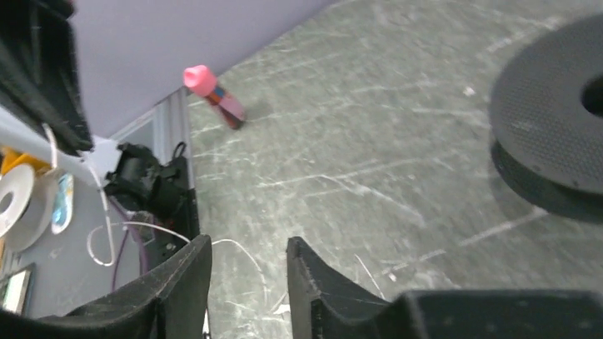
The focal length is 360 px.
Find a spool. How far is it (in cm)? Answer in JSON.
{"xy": [17, 208], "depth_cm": 79.5}
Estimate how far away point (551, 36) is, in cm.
36.7
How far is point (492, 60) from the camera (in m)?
0.46
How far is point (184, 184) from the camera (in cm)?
64.8
